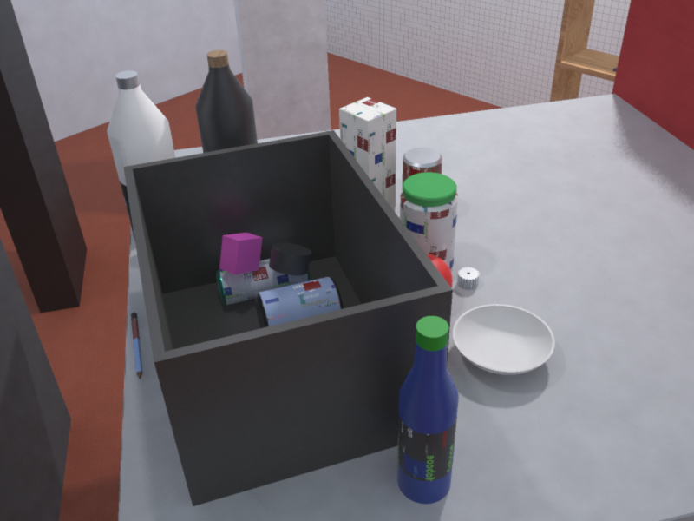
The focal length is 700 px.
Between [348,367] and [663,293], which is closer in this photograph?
[348,367]

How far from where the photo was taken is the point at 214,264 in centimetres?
106.7

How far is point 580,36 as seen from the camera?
2233 mm

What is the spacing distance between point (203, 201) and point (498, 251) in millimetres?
478

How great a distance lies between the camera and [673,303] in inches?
40.05

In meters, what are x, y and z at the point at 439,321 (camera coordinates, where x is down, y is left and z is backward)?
(0.057, -0.087, -0.653)

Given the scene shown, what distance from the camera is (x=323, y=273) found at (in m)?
1.098

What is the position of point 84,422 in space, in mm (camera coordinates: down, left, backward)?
(426, 691, -1832)

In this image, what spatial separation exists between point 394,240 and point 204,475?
1.104 feet

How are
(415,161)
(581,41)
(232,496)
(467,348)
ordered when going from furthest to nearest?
1. (581,41)
2. (415,161)
3. (467,348)
4. (232,496)

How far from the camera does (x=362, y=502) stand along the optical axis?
0.764 metres

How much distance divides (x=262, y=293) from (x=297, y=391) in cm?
25.4

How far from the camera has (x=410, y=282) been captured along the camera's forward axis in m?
0.796

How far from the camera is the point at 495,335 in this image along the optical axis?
968mm

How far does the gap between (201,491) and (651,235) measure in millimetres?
830

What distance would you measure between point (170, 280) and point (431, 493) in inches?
20.57

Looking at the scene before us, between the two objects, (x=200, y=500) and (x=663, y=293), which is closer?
(x=200, y=500)

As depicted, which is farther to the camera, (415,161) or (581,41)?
(581,41)

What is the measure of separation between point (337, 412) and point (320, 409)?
0.070 ft

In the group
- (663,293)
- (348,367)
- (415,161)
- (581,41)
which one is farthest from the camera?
(581,41)

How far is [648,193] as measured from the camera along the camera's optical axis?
1.268 m

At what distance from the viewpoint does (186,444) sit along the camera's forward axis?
0.708 metres

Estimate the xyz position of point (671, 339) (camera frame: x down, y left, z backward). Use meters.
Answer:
(0.108, -0.447, -0.957)
